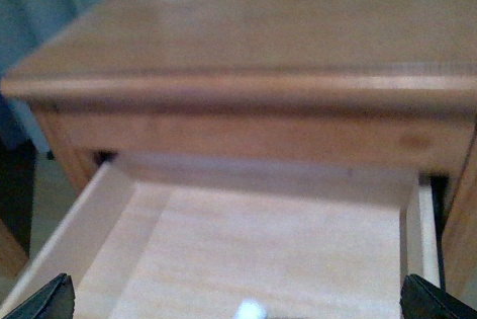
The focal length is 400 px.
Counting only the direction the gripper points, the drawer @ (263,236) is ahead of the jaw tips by 0.267 m.
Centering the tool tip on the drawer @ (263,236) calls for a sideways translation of 0.054 m to the right.
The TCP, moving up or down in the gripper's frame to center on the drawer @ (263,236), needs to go 0.173 m down.
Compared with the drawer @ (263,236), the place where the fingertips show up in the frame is lower.
